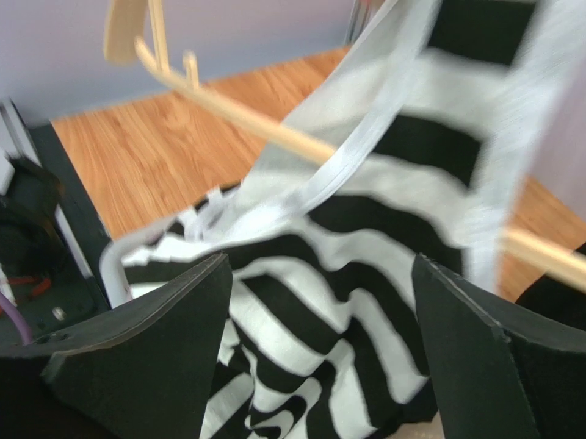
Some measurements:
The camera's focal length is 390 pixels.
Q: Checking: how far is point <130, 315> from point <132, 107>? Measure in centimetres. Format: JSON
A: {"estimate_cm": 68.4}
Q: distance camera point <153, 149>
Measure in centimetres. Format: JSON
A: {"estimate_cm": 64.5}
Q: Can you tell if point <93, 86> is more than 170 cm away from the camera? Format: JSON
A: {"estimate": false}
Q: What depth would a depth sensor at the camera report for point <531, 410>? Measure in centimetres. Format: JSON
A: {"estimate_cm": 6.1}
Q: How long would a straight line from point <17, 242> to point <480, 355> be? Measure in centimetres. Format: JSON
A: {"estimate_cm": 45.5}
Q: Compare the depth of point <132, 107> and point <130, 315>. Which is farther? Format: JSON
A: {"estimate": "point <132, 107>"}
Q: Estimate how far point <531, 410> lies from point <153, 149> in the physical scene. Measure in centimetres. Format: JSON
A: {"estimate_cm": 65.5}
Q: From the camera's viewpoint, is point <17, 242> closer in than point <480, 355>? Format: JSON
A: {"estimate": false}
